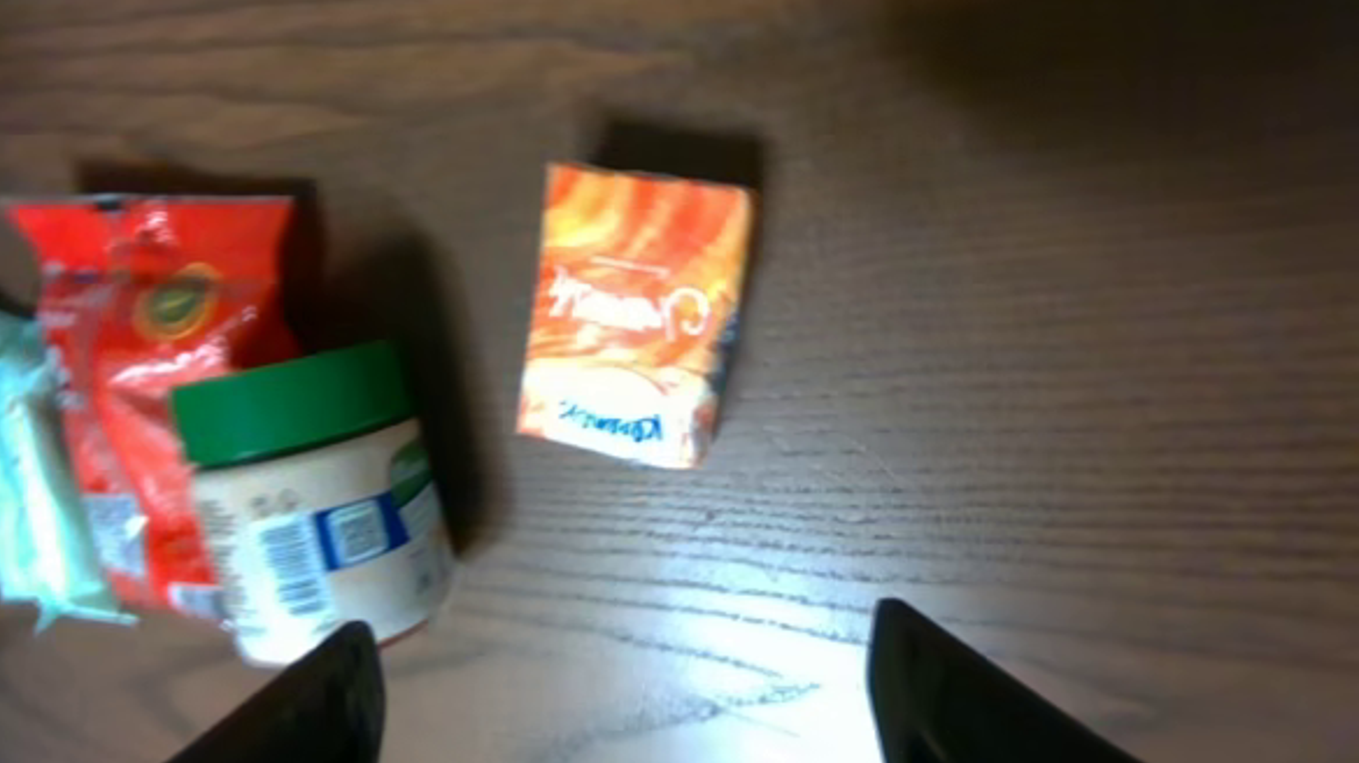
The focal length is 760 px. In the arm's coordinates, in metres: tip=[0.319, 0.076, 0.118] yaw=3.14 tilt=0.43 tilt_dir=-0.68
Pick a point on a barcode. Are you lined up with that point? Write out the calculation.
Barcode: pixel (285, 540)
Spot straight below the gripper: (762, 454)
Offset right in the picture: about -0.113 m
Offset up in the picture: about -0.019 m
Picture right, in the arm's axes = (cos(yaw), sin(yaw)) = (cos(3.14), sin(3.14)) = (-1.000, 0.002)
Picture up, in the arm's axes = (-sin(yaw), cos(yaw)) = (-0.002, -1.000)
Move = offset right * picture right + offset up * picture up = -0.113 * (-1.000, 0.002) + (-0.019) * (-0.002, -1.000) = (0.113, 0.019) m
New position = tip + move = (0.319, 0.076) + (0.113, 0.019) = (0.432, 0.095) m
Length of the move = sqrt(0.113^2 + 0.019^2) = 0.115 m
Lined up (within 0.02 m)? 0.115 >= 0.02, so no
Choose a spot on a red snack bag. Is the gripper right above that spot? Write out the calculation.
Red snack bag: pixel (161, 315)
Spot straight below the gripper: (762, 454)
Offset right in the picture: about -0.186 m
Offset up in the picture: about 0.038 m
Picture right, in the arm's axes = (cos(yaw), sin(yaw)) = (cos(3.14), sin(3.14)) = (-1.000, 0.002)
Picture up, in the arm's axes = (-sin(yaw), cos(yaw)) = (-0.002, -1.000)
Move = offset right * picture right + offset up * picture up = -0.186 * (-1.000, 0.002) + 0.038 * (-0.002, -1.000) = (0.186, -0.038) m
New position = tip + move = (0.319, 0.076) + (0.186, -0.038) = (0.505, 0.038) m
Length of the move = sqrt(0.186^2 + (-0.038)^2) = 0.190 m
Lined up (within 0.02 m)? 0.190 >= 0.02, so no
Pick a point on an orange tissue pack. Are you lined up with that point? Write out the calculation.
Orange tissue pack: pixel (643, 231)
Spot straight below the gripper: (762, 454)
Offset right in the picture: about -0.025 m
Offset up in the picture: about 0.060 m
Picture right, in the arm's axes = (cos(yaw), sin(yaw)) = (cos(3.14), sin(3.14)) = (-1.000, 0.002)
Picture up, in the arm's axes = (-sin(yaw), cos(yaw)) = (-0.002, -1.000)
Move = offset right * picture right + offset up * picture up = -0.025 * (-1.000, 0.002) + 0.060 * (-0.002, -1.000) = (0.025, -0.060) m
New position = tip + move = (0.319, 0.076) + (0.025, -0.060) = (0.344, 0.016) m
Length of the move = sqrt(0.025^2 + (-0.060)^2) = 0.065 m
Lined up (within 0.02 m)? 0.065 >= 0.02, so no
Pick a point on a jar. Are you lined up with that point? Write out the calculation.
Jar: pixel (312, 478)
Spot straight below the gripper: (762, 454)
Offset right in the picture: about -0.107 m
Offset up in the picture: about -0.002 m
Picture right, in the arm's axes = (cos(yaw), sin(yaw)) = (cos(3.14), sin(3.14)) = (-1.000, 0.002)
Picture up, in the arm's axes = (-sin(yaw), cos(yaw)) = (-0.002, -1.000)
Move = offset right * picture right + offset up * picture up = -0.107 * (-1.000, 0.002) + (-0.002) * (-0.002, -1.000) = (0.107, 0.002) m
New position = tip + move = (0.319, 0.076) + (0.107, 0.002) = (0.426, 0.078) m
Length of the move = sqrt(0.107^2 + 0.002^2) = 0.107 m
Lined up (within 0.02 m)? 0.107 >= 0.02, so no
